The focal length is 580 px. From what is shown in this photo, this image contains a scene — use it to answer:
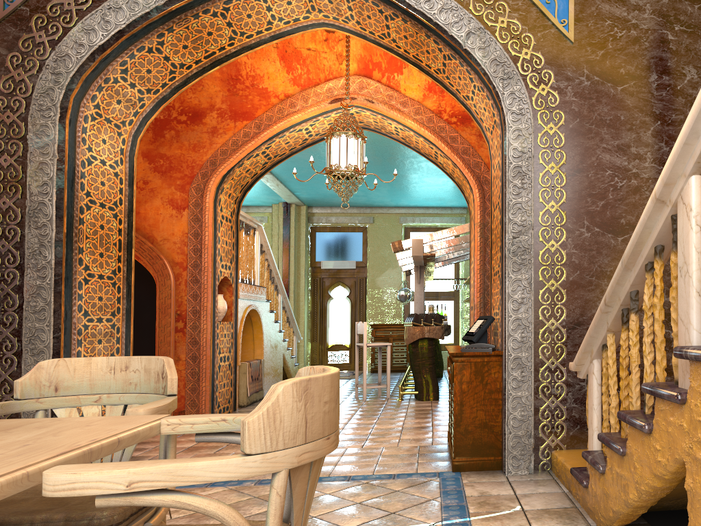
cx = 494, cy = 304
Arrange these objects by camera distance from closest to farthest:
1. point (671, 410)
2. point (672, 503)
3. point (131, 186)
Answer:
point (671, 410), point (672, 503), point (131, 186)

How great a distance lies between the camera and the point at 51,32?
4725 millimetres

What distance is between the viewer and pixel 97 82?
16.2ft

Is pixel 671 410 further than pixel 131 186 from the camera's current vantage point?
No

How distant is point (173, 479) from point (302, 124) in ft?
25.7

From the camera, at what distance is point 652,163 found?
5237 millimetres

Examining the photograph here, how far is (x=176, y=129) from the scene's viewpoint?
7871 millimetres

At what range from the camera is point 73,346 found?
15.9 feet

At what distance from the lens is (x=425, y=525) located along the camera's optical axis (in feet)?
12.3

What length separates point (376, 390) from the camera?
441 inches

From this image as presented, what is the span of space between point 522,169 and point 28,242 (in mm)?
3974

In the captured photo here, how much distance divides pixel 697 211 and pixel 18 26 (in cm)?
554

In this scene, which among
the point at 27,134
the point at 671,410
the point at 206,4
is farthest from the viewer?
the point at 206,4

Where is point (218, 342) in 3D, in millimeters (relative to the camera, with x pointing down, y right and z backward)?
(532, -3808, -8172)

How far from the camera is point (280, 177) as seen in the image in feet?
40.9

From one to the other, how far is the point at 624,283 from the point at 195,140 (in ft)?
22.9

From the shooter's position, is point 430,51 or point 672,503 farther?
point 430,51

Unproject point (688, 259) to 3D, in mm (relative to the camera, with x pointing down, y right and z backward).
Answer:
(-194, 851, -2525)

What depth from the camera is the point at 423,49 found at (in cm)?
562

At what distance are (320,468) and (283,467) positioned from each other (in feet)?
0.84

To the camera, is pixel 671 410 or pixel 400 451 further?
pixel 400 451

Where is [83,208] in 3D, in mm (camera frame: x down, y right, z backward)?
(-820, -3489, -4967)

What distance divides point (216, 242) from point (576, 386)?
18.6 feet
